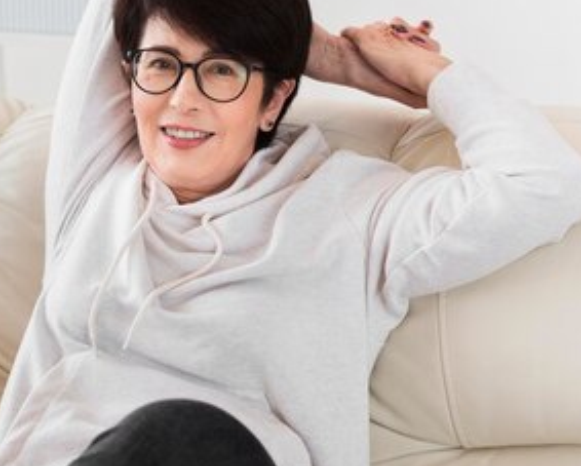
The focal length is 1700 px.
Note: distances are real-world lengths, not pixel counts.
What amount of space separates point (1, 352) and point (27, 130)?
0.28m

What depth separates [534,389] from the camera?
1759 mm

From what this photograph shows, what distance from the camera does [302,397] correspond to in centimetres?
174

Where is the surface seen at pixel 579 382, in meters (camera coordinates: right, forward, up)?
(0.29, 1.75, -0.15)

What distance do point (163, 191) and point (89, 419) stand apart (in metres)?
0.28

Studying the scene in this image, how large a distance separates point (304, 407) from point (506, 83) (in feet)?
5.35

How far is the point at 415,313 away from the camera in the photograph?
1.81 m

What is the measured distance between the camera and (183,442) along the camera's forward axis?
1.54 metres

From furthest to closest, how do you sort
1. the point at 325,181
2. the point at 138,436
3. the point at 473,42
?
the point at 473,42
the point at 325,181
the point at 138,436

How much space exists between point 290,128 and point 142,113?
0.63ft

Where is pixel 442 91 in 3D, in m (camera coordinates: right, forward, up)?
(0.16, 1.84, 0.15)

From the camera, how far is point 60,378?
177 cm

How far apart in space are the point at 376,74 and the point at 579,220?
323mm

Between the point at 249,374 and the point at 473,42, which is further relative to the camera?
the point at 473,42

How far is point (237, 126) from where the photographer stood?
1.83 meters

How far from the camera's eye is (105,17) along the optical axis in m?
1.93

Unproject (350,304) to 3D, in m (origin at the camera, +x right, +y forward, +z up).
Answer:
(0.06, 1.75, -0.07)

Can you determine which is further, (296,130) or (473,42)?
(473,42)

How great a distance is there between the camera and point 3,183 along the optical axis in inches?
81.5

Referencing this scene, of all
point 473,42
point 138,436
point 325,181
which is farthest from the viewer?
point 473,42

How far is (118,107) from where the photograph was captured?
195 cm

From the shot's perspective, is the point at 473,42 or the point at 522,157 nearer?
the point at 522,157

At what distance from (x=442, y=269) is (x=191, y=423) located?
1.09ft
